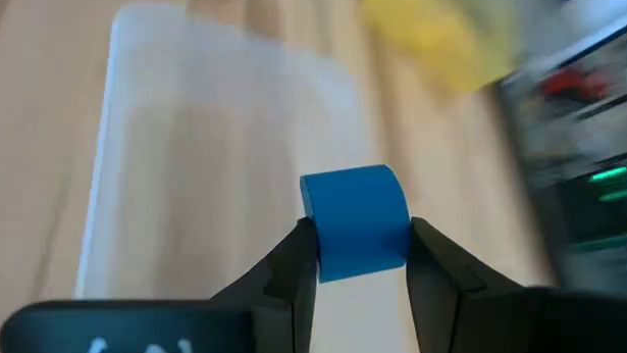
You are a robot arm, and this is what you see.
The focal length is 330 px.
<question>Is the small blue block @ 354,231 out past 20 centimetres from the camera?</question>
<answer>Nope.</answer>
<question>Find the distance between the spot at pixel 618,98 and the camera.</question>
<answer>Around 272.9 centimetres.</answer>
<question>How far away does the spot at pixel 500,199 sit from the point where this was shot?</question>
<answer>Around 37.7 centimetres.</answer>
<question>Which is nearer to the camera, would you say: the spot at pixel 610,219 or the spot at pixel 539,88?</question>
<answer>The spot at pixel 610,219.</answer>
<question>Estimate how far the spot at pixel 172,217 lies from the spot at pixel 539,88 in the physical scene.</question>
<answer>Around 394.6 centimetres.</answer>
